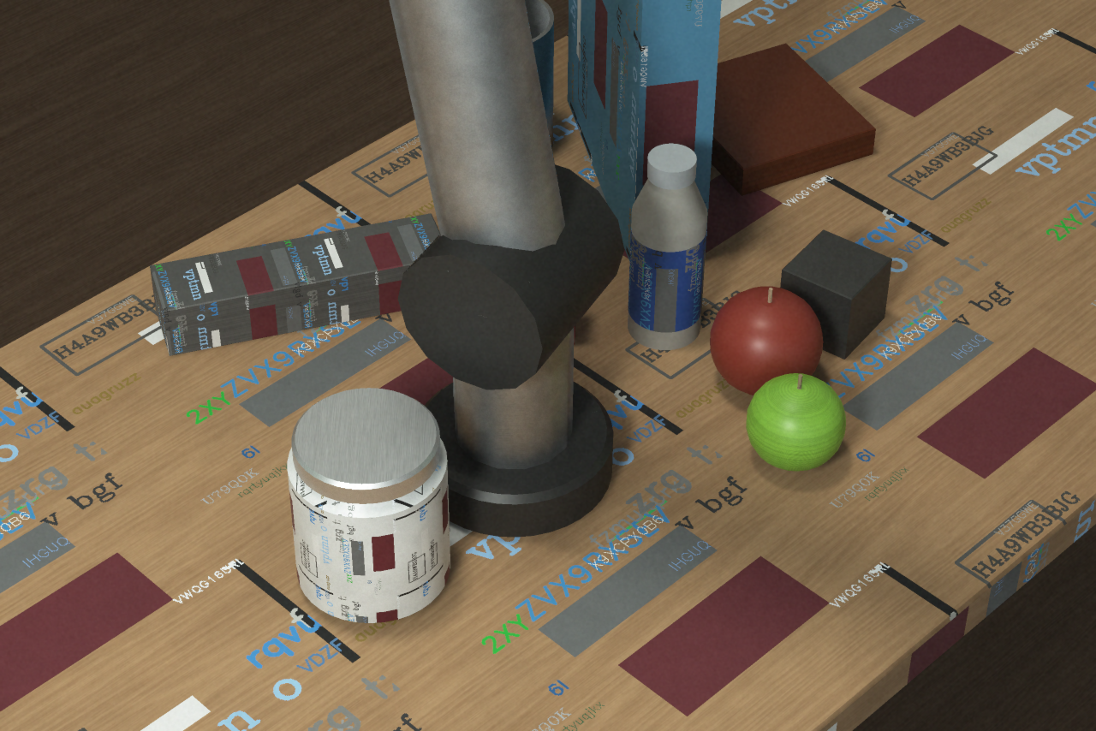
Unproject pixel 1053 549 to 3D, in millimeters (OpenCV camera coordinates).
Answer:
(302, 110, 1426)

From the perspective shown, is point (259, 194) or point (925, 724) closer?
point (925, 724)

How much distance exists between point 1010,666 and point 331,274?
3.793ft

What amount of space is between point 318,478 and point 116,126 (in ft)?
6.363

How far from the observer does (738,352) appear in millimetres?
1463

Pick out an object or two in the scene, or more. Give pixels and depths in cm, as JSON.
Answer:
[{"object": "box", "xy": [287, 284], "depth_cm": 152.2}]

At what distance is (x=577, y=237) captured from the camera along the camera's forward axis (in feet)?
4.347

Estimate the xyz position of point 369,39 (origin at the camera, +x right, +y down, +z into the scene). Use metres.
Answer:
(-0.246, -0.449, 3.295)

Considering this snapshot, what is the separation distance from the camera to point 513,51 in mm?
1237

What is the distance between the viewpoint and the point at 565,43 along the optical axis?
1.799 m

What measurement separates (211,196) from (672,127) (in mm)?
1587

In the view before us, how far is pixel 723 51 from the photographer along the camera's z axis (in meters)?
1.791

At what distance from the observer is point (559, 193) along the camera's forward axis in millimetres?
1311

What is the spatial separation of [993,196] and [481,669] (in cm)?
55.7

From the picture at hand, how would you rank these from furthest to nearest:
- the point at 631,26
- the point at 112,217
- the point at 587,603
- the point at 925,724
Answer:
the point at 112,217 > the point at 925,724 > the point at 631,26 > the point at 587,603

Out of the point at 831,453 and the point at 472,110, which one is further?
the point at 831,453

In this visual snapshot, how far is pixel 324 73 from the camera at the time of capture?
3.234 m

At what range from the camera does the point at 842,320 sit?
1.509m
